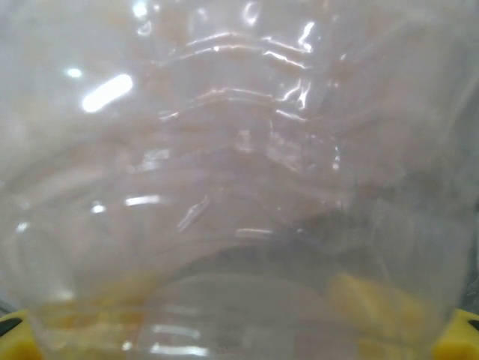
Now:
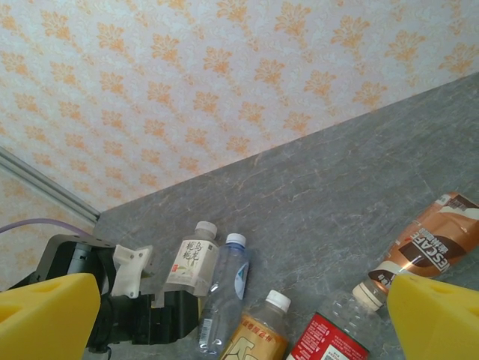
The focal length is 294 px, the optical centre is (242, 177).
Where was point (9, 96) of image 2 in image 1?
out of view
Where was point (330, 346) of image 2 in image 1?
out of view
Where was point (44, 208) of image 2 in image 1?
out of view
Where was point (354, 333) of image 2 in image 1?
out of view
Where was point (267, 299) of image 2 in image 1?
out of view
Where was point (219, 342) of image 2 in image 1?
out of view
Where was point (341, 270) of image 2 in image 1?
out of view
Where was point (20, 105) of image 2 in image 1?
out of view
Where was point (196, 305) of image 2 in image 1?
out of view
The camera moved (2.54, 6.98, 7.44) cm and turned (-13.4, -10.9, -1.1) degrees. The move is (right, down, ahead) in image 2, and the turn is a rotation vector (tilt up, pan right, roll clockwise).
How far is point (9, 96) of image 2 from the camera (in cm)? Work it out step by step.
Same point in image 1: out of view, so can't triangulate
Depth ~ 62.6 cm
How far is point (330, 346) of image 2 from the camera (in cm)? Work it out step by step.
Same point in image 1: out of view, so can't triangulate
Depth ~ 29.7 cm
